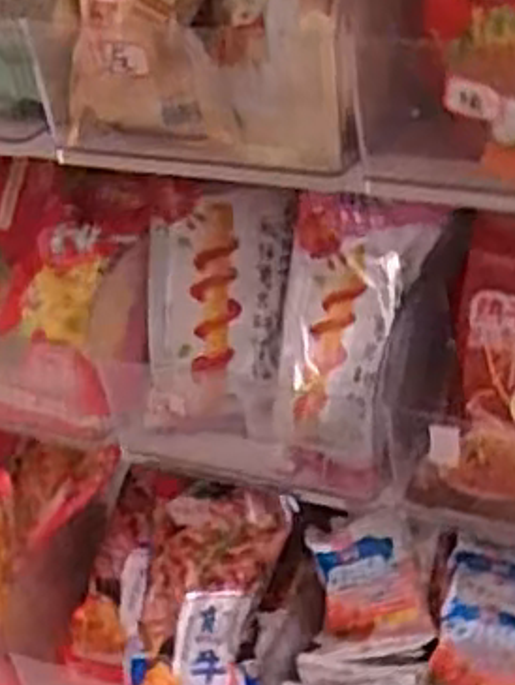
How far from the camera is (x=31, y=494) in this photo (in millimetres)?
1069

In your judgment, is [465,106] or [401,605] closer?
[465,106]

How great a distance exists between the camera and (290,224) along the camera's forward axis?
0.90 metres

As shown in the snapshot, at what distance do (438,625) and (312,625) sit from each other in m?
0.11

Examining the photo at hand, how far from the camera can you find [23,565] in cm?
105.1

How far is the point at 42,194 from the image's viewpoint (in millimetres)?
1037

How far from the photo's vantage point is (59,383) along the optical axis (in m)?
0.95

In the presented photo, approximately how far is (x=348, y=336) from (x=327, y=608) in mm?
229

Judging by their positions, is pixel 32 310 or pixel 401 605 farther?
pixel 32 310

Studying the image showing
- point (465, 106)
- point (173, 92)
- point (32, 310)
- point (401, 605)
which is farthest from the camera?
point (32, 310)

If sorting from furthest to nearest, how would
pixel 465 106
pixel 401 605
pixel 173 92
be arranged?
pixel 401 605
pixel 173 92
pixel 465 106

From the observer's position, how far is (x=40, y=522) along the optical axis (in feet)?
3.44

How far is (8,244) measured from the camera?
1.08 meters

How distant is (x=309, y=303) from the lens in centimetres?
87.5

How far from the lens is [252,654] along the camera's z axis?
36.78 inches

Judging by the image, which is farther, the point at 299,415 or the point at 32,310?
the point at 32,310

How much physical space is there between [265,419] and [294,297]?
0.317 feet

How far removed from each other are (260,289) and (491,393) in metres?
0.21

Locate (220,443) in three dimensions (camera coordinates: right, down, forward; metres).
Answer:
(-0.028, 0.080, 0.918)

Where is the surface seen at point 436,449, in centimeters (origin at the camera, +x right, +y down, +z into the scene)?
(12.2, 7.3, 78.6)

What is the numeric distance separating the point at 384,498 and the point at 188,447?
16.5cm

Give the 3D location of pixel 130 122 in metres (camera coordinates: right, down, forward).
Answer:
(-0.085, -0.149, 0.806)

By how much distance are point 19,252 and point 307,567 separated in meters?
0.39
